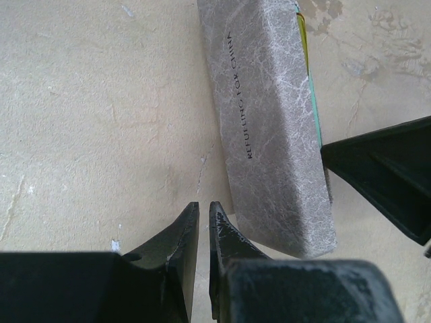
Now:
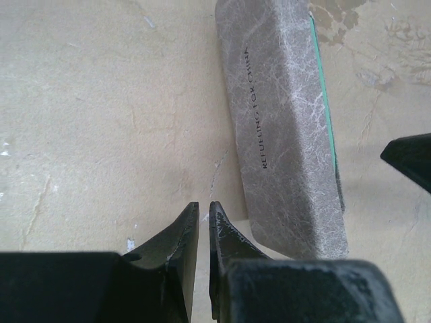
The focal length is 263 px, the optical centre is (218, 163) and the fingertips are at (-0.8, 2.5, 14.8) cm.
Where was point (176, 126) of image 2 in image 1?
[159, 120]
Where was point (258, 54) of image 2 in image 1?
[242, 38]
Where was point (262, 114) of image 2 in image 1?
[247, 101]
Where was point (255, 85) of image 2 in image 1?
[239, 71]
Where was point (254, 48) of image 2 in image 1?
[237, 32]
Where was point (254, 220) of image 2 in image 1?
[240, 213]
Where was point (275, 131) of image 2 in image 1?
[259, 118]
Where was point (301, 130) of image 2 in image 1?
[287, 115]
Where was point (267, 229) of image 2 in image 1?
[253, 221]
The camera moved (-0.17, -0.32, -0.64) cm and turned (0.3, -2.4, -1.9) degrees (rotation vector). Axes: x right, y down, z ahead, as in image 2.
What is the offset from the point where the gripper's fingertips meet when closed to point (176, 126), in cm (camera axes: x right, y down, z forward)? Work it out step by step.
In image 1: (159, 120)
Lens distortion: small
Without the rotation = (159, 120) rotated by (-0.3, 2.4, 1.9) degrees = (172, 120)
Disparity in y = 120 − 126 = -6 px, too small to triangulate
Depth by eye ≈ 18.2 cm
Right of the camera = (x − centre x) × depth / focal length = (176 − 218) × 18.2 / 263 = -2.9 cm
Down from the camera = (y − centre y) × depth / focal length = (126 − 163) × 18.2 / 263 = -2.6 cm
Offset = (right, down, depth) − fingertips = (-2.9, -2.6, 18.2) − (-0.8, 2.5, 14.8) = (-2.1, -5.1, 3.4) cm
Between the fingers? no
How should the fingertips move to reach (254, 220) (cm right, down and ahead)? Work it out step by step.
In image 1: (240, 213)
Lens distortion: small
Without the rotation = (240, 213) rotated by (-0.3, 2.4, 1.9) degrees = (249, 216)
Disparity in x = 249 − 254 = -5 px, too small to triangulate
Depth by eye ≈ 16.4 cm
Right of the camera = (x − centre x) × depth / focal length = (254 − 218) × 16.4 / 263 = 2.2 cm
Down from the camera = (y − centre y) × depth / focal length = (220 − 163) × 16.4 / 263 = 3.6 cm
Offset = (right, down, depth) − fingertips = (2.2, 3.6, 16.4) − (-0.8, 2.5, 14.8) = (3.0, 1.1, 1.6) cm
Between the fingers? no
